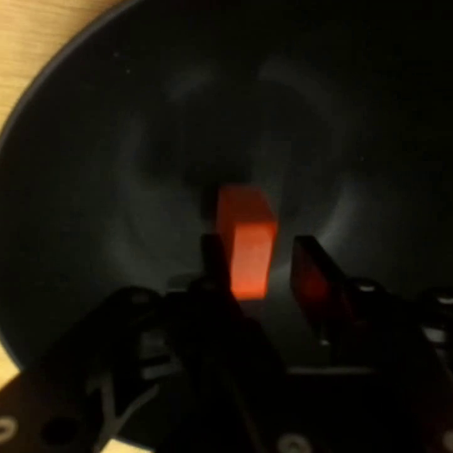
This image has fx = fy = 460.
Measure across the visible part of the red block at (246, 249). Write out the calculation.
Physical span ≈ 4.4 cm
Edges: (246, 185), (246, 301)
Span in pixels = 301 - 185 = 116 px
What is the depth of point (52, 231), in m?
0.163
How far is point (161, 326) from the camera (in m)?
0.116
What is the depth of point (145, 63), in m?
0.152
